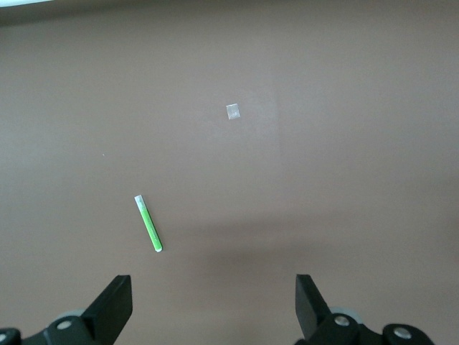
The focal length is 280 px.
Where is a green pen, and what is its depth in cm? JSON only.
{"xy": [140, 204], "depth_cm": 61.3}
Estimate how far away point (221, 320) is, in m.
0.623
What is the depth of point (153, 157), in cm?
60.8
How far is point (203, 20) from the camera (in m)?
0.577
